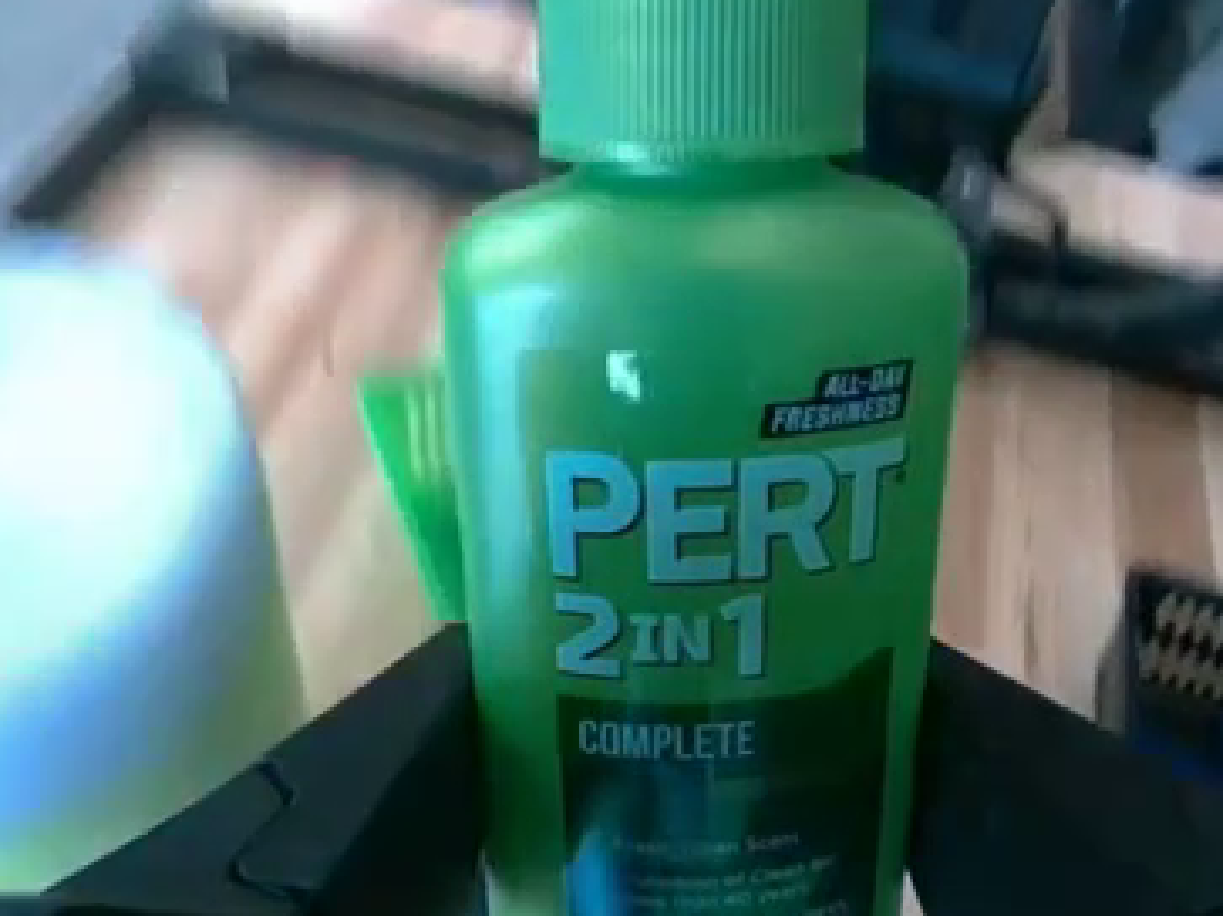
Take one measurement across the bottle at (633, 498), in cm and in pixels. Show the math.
Physical span: about 3.6 cm
Endpoints: (459, 498), (938, 498)
Span in pixels = 938 - 459 = 479 px
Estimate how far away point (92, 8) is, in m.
2.14
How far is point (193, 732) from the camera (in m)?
0.18
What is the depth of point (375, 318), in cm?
49.9
